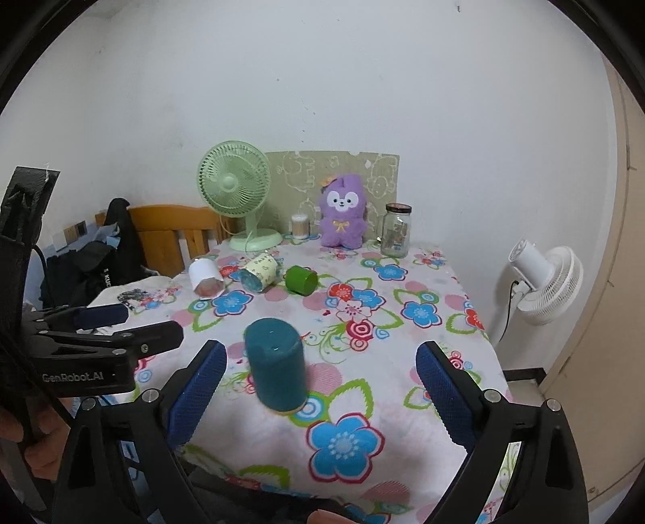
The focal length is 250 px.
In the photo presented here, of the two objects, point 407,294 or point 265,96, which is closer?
point 407,294

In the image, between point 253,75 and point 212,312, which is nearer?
point 212,312

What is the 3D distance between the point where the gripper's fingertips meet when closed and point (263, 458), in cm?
18.4

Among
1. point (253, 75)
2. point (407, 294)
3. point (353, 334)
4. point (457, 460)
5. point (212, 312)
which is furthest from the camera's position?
point (253, 75)

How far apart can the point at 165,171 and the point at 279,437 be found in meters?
1.035

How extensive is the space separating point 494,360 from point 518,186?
2.178 feet

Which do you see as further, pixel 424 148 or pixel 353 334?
pixel 424 148

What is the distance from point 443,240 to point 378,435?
0.696 meters

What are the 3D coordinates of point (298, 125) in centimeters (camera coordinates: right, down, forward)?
(-7.0, -47.4, 68.2)

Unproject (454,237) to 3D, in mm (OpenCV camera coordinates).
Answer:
(453, -125, 744)

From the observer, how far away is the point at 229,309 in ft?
1.485

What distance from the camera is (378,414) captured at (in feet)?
0.840

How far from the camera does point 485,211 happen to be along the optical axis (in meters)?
0.680

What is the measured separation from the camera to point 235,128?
710 mm

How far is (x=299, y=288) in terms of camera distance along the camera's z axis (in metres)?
0.483

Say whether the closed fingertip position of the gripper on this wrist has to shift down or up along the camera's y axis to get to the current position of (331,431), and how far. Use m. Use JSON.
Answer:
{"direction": "down", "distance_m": 0.139}

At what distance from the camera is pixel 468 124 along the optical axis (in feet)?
1.872

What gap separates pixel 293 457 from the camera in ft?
0.680

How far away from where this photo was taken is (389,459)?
0.200 m

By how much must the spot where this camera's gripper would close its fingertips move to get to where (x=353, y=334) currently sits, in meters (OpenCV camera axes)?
(0.052, 0.060, 0.259)

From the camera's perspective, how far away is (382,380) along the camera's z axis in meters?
0.304

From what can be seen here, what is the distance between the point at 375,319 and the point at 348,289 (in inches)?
4.24

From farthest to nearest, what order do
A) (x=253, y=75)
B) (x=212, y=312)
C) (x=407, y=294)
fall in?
(x=253, y=75)
(x=407, y=294)
(x=212, y=312)

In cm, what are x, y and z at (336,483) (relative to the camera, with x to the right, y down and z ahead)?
(1.5, 20.6, 18.0)

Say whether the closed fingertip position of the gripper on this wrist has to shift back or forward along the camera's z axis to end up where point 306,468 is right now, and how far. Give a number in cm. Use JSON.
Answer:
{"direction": "forward", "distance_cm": 6.7}

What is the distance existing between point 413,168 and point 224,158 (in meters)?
0.550

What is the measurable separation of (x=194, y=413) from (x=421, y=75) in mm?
883
